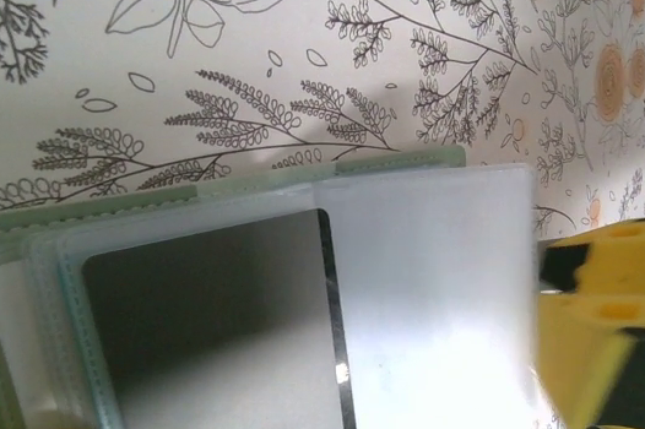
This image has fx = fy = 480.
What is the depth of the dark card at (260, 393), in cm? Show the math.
Actual size ≈ 4.9 cm
Edges: (121, 423), (336, 378)
Size in the image = √((336 - 121)² + (423 - 378)²) = 220 px
Depth = focal length × actual size / size in the image = 480 × 4.9 / 220 = 10.7 cm
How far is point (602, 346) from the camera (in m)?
0.116
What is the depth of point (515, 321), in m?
0.146
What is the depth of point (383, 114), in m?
0.144
